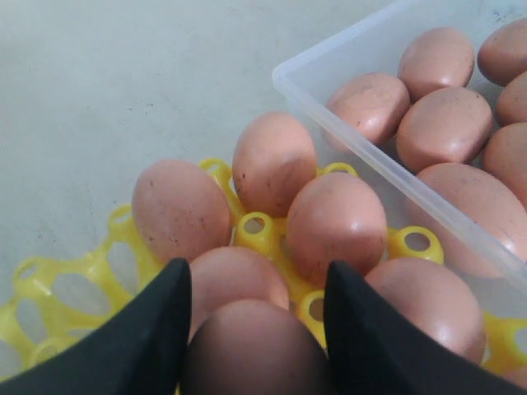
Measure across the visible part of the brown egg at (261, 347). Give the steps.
Physical span ≈ 2.4 cm
Edge pixels: (188, 347), (320, 347)
Span in pixels = 320 − 188 = 132 px
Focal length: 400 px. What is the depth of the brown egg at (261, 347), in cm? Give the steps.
Depth = focal length × physical span / span in pixels = 400 × 2.4 / 132 = 7.3 cm
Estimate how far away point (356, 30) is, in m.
0.25
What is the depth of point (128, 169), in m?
0.29
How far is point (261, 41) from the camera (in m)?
0.37
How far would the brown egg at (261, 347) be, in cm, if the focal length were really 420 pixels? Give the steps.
Depth = focal length × physical span / span in pixels = 420 × 2.4 / 132 = 7.6 cm
